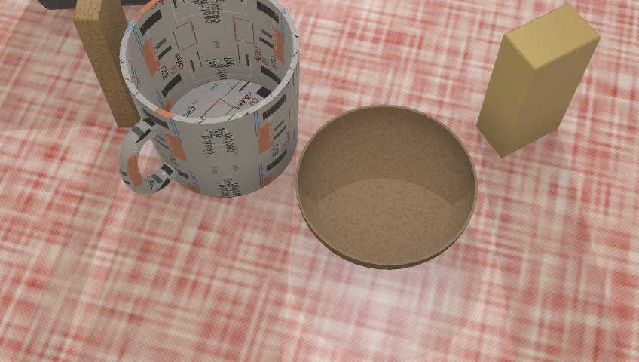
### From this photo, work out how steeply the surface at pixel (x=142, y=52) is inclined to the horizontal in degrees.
88°

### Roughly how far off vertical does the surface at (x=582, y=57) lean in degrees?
0°

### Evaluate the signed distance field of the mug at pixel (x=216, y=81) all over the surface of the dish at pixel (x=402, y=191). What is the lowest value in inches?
0.4 inches

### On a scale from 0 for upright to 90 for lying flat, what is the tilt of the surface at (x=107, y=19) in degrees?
0°

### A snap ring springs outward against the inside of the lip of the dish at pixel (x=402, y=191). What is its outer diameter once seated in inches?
3.9 inches

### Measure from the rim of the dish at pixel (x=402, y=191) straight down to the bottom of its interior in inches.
0.9 inches

